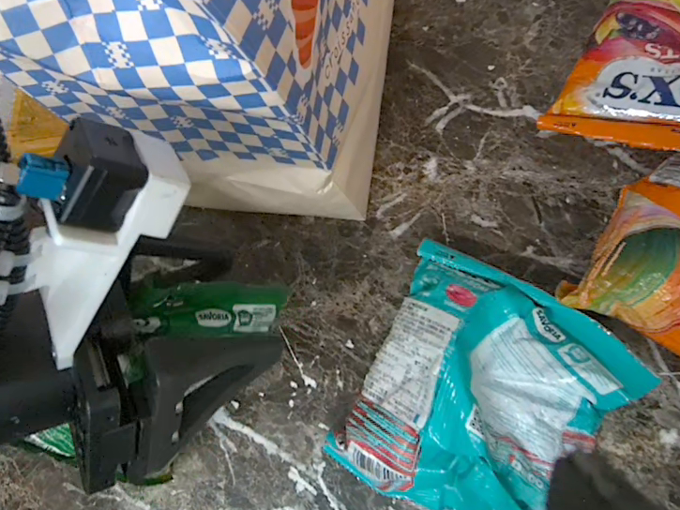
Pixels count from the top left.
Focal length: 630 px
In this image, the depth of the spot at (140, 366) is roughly 26.8 cm.
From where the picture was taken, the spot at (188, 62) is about 23.7 cm away.
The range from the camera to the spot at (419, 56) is 44.8 cm.
